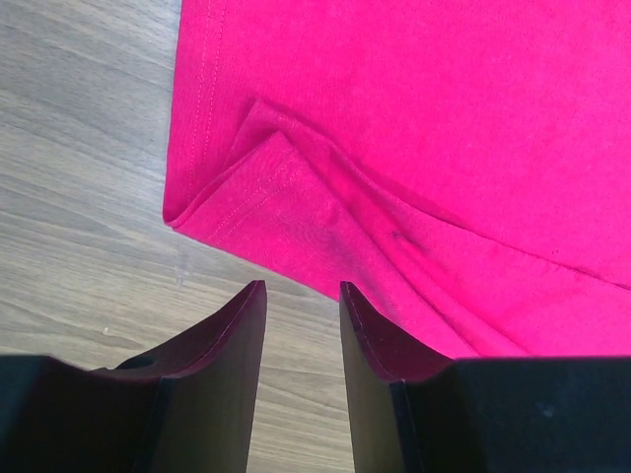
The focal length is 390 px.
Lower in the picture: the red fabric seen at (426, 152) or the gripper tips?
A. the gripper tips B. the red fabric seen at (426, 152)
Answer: A
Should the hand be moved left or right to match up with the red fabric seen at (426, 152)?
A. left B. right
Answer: B
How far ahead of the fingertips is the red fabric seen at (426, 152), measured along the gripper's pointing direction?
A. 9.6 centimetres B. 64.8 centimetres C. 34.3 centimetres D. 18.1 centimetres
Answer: A
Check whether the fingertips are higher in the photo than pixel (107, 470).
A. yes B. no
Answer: A
